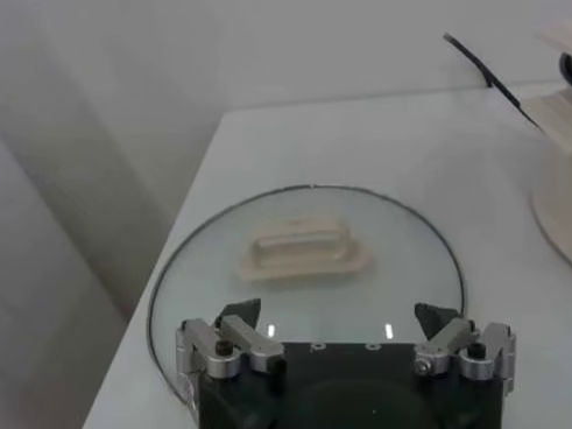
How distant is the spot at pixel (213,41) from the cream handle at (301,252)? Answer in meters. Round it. It's about 0.42 meters.
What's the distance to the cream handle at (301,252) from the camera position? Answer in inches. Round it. I'd estimate 13 inches.
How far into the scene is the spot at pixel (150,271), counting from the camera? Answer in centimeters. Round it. The camera is 94 centimeters from the spot at pixel (150,271).
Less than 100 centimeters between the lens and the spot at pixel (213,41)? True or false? true
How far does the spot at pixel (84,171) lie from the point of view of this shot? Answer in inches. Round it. Its depth is about 30 inches.
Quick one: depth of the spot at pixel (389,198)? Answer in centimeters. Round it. The camera is 42 centimeters from the spot at pixel (389,198).
